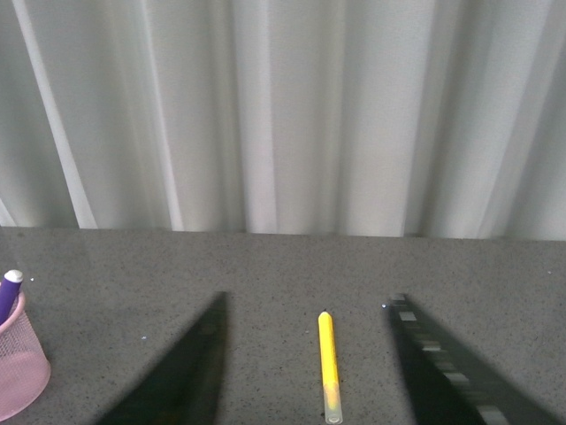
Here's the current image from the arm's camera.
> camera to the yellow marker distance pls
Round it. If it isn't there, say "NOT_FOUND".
39 centimetres
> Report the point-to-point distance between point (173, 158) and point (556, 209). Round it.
58 centimetres
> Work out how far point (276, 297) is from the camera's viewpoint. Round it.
49 centimetres
